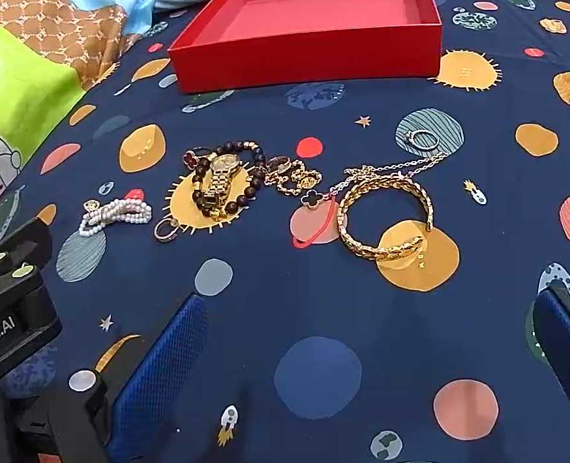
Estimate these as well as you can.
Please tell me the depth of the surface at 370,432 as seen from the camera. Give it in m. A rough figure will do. 0.17 meters
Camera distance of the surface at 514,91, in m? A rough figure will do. 0.28 meters
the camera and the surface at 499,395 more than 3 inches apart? yes
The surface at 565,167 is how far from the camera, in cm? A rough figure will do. 22 centimeters
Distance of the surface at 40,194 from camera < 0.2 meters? no
